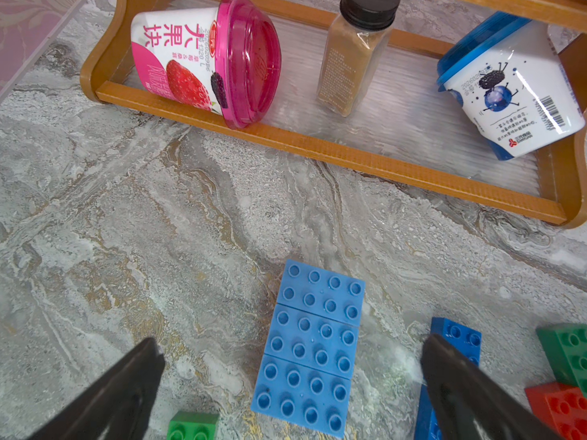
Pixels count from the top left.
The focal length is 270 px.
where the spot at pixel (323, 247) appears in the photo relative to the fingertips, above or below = above
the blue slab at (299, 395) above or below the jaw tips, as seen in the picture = below
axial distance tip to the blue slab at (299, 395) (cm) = 4.2
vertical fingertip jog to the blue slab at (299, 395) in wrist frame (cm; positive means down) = 10.5
